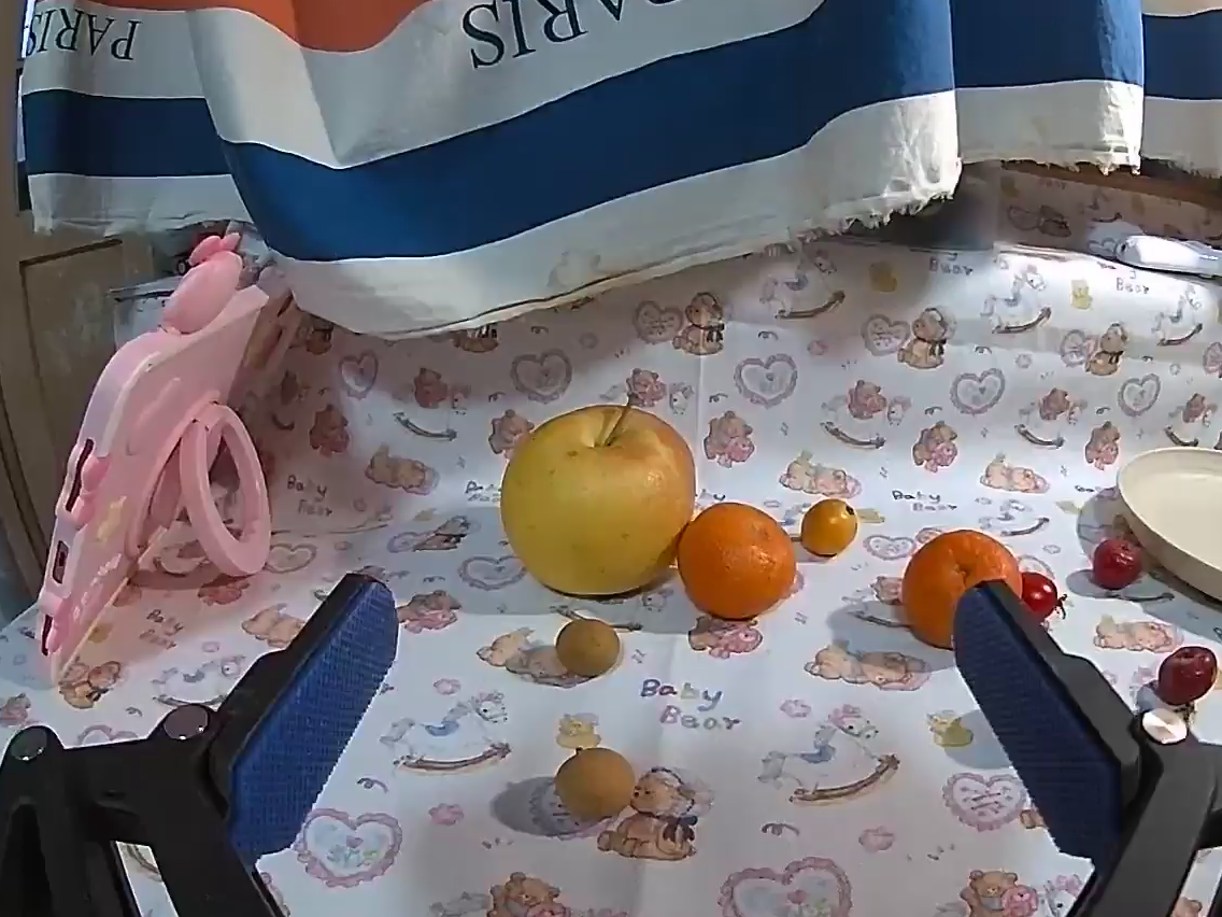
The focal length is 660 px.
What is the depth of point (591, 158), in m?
0.313
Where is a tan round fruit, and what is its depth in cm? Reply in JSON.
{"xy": [593, 780], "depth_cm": 16.6}
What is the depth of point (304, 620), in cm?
26.6
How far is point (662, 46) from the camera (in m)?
0.302
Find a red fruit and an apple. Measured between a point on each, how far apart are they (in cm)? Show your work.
Red fruit: at (1118, 562), depth ≈ 25.9 cm
Apple: at (598, 494), depth ≈ 26.0 cm
Offset in the image plane ≈ 24.9 cm
Depth offset = 26.0 − 25.9 = 0.1 cm
Total distance = √(offset in the image plane² + depth offset²) = √(24.9² + 0.1²) = 24.9 cm
